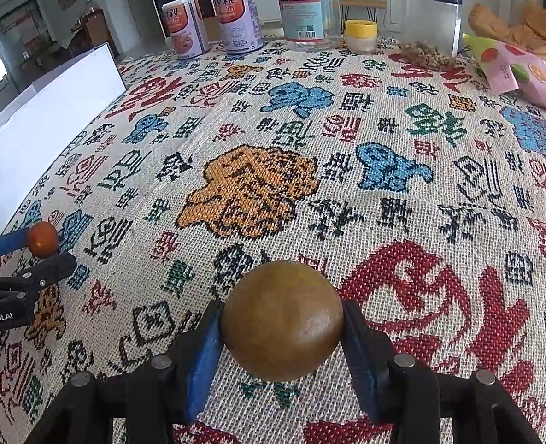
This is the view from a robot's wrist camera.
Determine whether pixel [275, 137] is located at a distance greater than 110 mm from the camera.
Yes.
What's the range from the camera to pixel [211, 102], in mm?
That's 289 mm.
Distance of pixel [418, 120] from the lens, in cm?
The depth is 21.8 cm.
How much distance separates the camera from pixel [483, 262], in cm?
Approximately 12.8 cm.
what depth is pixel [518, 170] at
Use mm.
Approximately 163 mm.
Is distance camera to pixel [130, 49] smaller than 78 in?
No.
